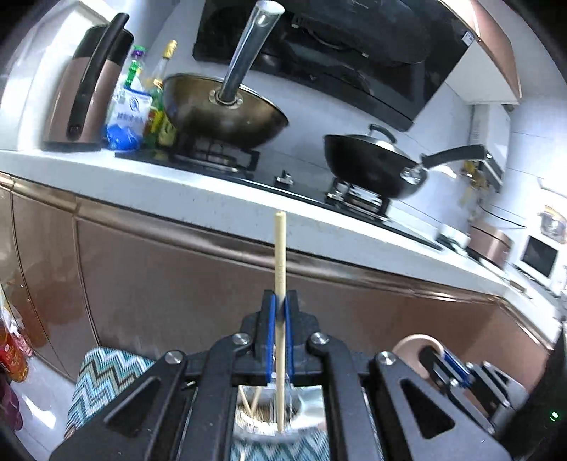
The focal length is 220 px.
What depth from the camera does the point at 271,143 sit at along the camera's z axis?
749mm

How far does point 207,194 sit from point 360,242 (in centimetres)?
19.4

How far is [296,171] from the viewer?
798mm

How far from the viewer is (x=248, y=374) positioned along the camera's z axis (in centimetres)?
6.4

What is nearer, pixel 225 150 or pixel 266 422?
pixel 266 422

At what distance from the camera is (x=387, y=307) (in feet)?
1.103

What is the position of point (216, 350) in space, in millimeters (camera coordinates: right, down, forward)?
(-24, 41, 71)

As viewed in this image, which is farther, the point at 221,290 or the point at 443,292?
the point at 443,292

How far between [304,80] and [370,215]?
540 millimetres

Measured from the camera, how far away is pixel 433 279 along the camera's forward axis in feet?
1.040

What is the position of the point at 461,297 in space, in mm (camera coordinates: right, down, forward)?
(438, 142, 379)

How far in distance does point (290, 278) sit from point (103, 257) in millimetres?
275

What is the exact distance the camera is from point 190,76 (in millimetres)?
292

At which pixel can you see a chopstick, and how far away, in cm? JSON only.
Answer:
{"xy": [280, 269], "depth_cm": 12.5}

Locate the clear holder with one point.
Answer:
[264,414]

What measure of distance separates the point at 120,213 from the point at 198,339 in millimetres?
225

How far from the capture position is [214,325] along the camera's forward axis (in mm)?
300

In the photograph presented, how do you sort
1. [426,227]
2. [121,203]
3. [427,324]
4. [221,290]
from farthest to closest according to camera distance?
[426,227] → [427,324] → [221,290] → [121,203]

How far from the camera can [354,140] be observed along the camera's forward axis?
17.63 inches
